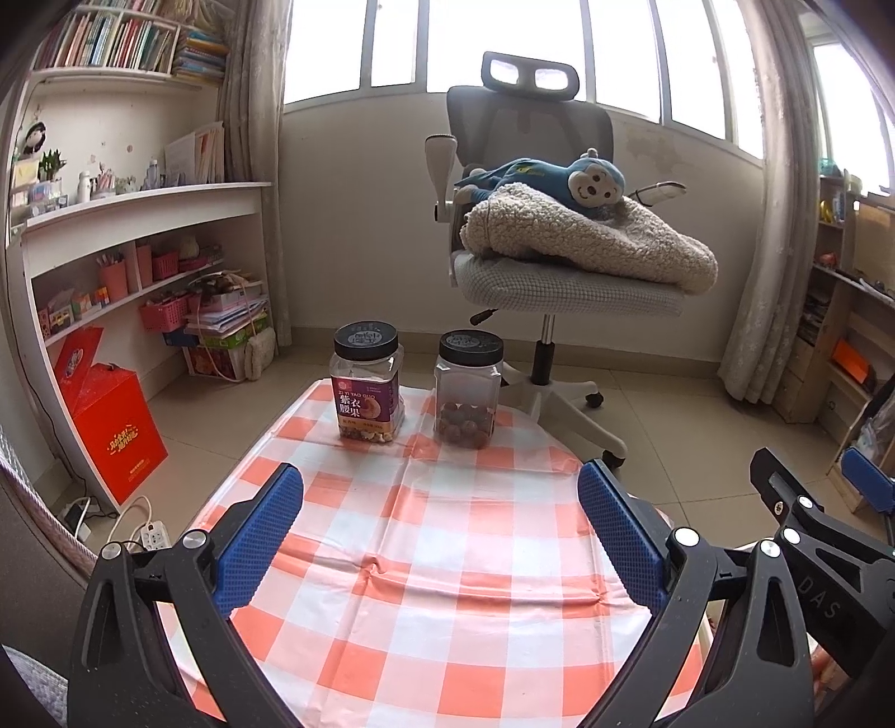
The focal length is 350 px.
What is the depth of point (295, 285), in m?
1.36
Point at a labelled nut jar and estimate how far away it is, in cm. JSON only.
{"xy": [470, 357], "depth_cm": 46.5}
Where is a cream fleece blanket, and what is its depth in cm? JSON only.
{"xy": [520, 223], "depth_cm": 51.3}
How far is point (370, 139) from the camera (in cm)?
108.1
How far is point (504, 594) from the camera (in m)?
0.30
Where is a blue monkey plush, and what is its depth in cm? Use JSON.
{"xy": [592, 183], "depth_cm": 52.0}
